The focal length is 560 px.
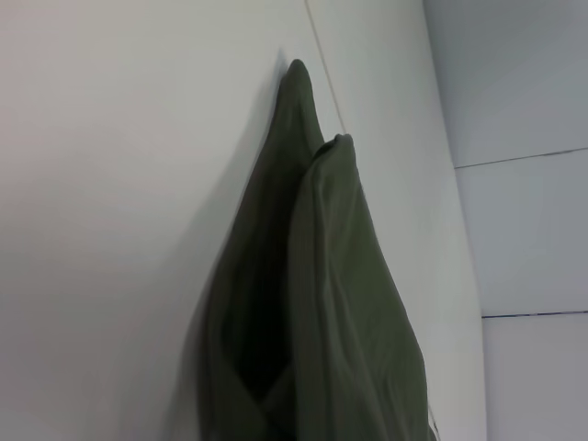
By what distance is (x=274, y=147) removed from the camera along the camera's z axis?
23.9cm

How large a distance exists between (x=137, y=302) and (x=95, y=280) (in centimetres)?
1.7

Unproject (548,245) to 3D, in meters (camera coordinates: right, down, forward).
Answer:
(0.494, 0.041, 1.073)

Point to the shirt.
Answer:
(312, 304)

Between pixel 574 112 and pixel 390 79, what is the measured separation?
512 mm

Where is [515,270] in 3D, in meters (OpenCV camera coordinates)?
(0.455, 0.093, 1.126)

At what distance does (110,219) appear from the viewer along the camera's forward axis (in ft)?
0.472

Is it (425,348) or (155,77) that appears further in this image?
(425,348)

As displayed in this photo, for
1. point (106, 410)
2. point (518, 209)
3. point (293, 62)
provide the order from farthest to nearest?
point (518, 209)
point (293, 62)
point (106, 410)

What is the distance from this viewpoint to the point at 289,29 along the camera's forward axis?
29.0 cm

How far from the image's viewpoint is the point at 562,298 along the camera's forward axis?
1.145 meters

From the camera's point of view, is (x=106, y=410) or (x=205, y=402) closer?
(x=106, y=410)

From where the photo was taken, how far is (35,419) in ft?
0.377

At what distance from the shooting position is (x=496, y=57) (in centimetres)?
86.9

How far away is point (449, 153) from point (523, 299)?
39.8 cm

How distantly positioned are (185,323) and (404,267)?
0.352 metres

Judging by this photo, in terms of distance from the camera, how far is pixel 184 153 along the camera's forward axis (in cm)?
18.1

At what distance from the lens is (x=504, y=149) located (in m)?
0.964
